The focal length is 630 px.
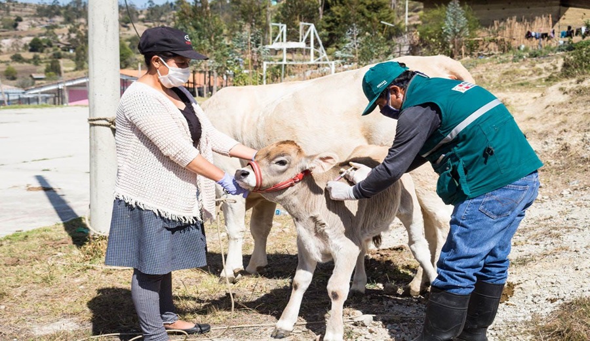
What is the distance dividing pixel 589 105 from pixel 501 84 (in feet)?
19.3

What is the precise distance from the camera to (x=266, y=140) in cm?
679

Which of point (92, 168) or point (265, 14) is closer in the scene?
point (92, 168)

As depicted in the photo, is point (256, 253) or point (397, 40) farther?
point (397, 40)

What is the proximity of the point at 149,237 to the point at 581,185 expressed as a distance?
6776mm

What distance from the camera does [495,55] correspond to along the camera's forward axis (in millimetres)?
26406

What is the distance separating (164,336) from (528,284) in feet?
10.4

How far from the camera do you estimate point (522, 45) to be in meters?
26.2

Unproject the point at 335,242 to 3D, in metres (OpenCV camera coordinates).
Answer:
(0.31, 0.55, 4.78)

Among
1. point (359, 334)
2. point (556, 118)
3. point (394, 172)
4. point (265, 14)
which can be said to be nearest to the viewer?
point (394, 172)

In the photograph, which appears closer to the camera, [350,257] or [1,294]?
[350,257]

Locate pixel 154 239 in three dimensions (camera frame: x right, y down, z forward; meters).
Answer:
(-0.99, 0.48, 4.41)

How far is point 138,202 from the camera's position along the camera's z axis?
4379 mm

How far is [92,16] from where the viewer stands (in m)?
7.28

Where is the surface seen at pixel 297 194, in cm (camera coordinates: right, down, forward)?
(2, 18, 482)

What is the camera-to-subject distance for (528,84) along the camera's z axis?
57.4 ft

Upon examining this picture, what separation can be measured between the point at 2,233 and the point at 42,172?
499cm

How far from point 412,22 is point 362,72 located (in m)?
65.6

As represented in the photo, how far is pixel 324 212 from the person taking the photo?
4816 mm

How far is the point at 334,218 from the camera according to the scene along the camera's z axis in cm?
482

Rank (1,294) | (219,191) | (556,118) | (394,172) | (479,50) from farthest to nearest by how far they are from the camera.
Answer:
1. (479,50)
2. (556,118)
3. (219,191)
4. (1,294)
5. (394,172)

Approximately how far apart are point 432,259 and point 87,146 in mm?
13997

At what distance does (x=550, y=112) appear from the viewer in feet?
44.2
